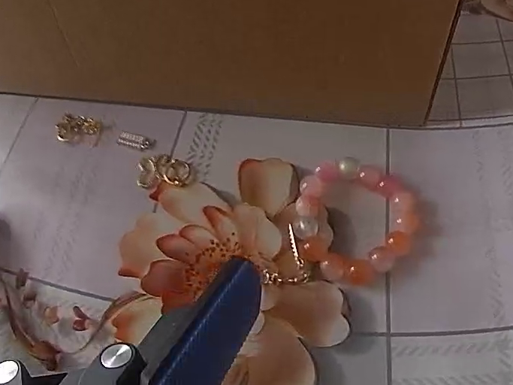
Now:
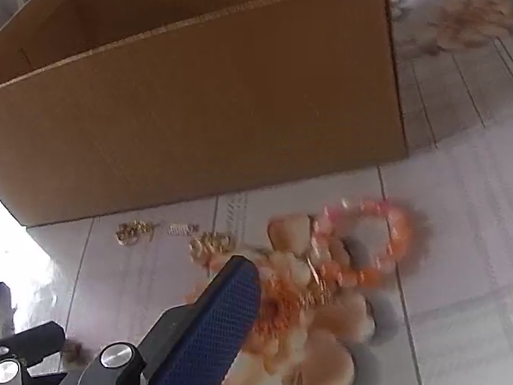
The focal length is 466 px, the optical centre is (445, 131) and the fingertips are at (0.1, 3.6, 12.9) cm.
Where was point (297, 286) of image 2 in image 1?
[262, 255]
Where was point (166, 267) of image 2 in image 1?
[107, 183]
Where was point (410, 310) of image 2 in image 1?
[394, 321]
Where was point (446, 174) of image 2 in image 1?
[467, 162]
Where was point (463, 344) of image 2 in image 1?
[449, 377]
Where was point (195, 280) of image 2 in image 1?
[139, 212]
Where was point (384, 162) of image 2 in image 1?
[396, 125]
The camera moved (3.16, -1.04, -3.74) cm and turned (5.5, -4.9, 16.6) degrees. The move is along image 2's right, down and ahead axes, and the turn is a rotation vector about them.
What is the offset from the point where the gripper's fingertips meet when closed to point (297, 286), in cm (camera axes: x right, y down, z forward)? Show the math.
Match in image 1: (262, 255)
Lens distortion: too large to triangulate
Depth by eye ≈ 21.5 cm
Right of the camera ≈ -7.4 cm
Down from the camera ≈ 7.7 cm
Offset = (right, down, depth) - fingertips = (-7.4, 7.7, 21.5) - (0.1, 3.6, 12.9) = (-7.5, 4.1, 8.6) cm
Between the fingers? no
